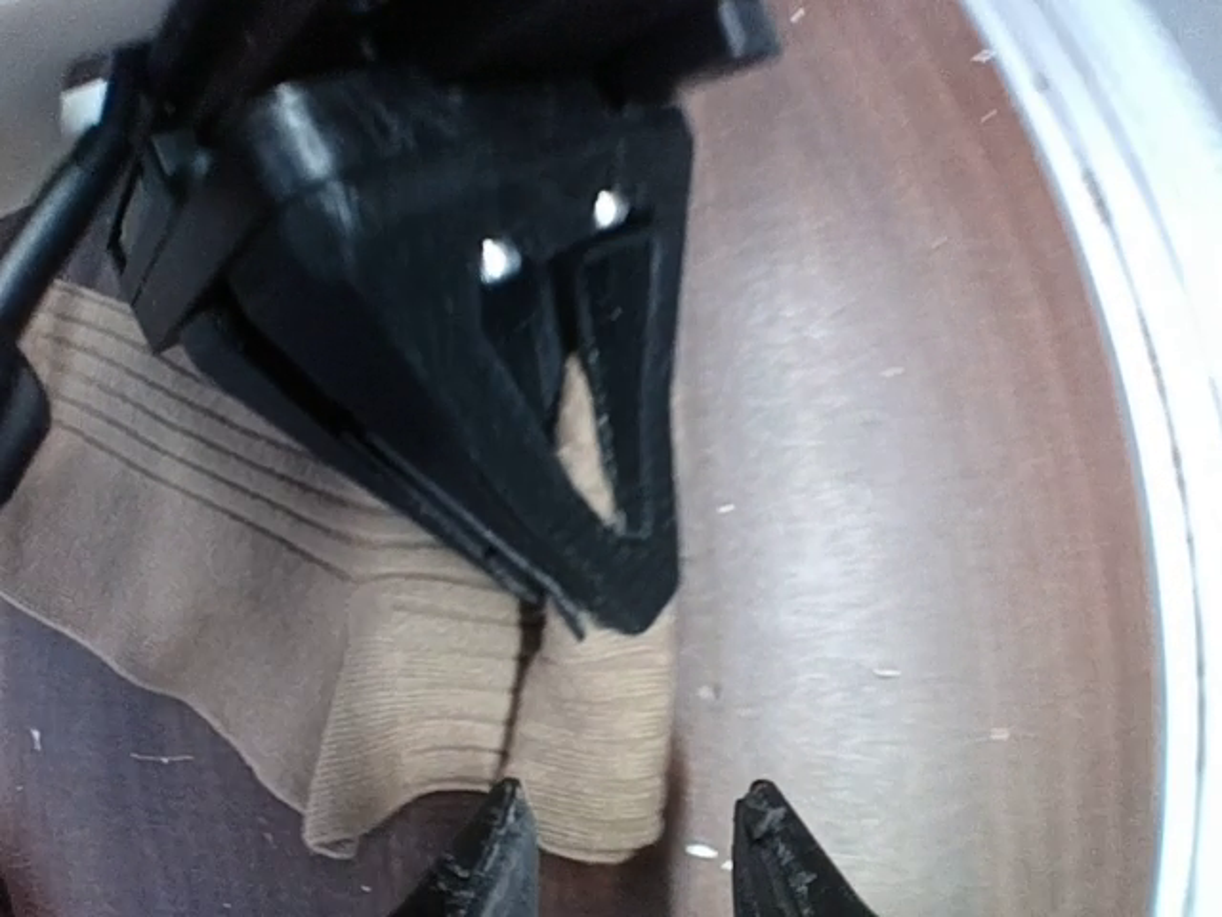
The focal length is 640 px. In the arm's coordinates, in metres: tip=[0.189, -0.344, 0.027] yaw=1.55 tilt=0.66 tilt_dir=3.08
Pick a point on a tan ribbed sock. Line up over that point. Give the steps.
Tan ribbed sock: at (176, 535)
Spot straight below the gripper: (632, 794)
Offset right in the image ≈ -0.100 m
Offset up in the image ≈ 0.045 m
Image right, in the arm's axes = (cos(yaw), sin(yaw)) = (cos(1.55), sin(1.55)) = (0.021, 1.000)
Image up, in the arm's axes = (-sin(yaw), cos(yaw)) = (-1.000, 0.021)
Move = offset right × image right + offset up × image up = -0.100 × (0.021, 1.000) + 0.045 × (-1.000, 0.021) = (-0.047, -0.099) m
New position = tip + move = (0.189, -0.344) + (-0.047, -0.099) = (0.142, -0.443) m
Length of the move = √((-0.047)² + (-0.099)²) = 0.110 m
Already lined up (within 0.02 m)? 0.110 ≥ 0.02, so no
